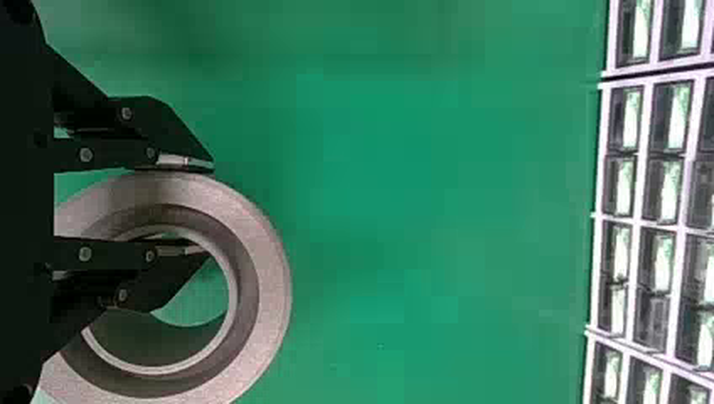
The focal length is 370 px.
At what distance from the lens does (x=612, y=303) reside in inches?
18.32

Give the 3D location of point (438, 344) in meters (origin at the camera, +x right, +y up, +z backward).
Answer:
(0.078, -0.135, -0.351)

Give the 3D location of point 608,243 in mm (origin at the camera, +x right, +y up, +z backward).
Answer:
(316, -48, -456)

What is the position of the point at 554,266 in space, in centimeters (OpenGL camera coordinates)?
(23.9, -7.5, -44.0)

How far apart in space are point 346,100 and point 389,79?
0.137 feet

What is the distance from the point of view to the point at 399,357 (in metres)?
0.329

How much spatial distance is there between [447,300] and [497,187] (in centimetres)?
12.3

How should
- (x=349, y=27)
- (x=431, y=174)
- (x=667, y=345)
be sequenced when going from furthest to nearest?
(x=667, y=345) > (x=431, y=174) > (x=349, y=27)

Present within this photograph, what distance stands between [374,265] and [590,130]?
1.091 ft

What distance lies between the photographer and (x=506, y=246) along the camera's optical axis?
1.261 ft

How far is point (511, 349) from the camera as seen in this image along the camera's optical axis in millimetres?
417

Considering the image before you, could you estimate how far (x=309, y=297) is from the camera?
278 mm

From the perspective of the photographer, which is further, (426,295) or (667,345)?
(667,345)

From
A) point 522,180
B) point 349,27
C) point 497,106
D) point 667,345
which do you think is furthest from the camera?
point 667,345

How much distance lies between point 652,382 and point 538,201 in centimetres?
27.9

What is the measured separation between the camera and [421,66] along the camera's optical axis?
0.294m

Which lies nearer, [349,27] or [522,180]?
[349,27]

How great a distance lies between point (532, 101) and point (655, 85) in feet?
0.461

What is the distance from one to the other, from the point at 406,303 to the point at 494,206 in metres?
0.134

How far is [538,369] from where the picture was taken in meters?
0.456

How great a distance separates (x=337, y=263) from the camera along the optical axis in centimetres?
28.3

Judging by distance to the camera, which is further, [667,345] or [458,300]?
[667,345]

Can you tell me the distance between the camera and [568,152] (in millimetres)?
420
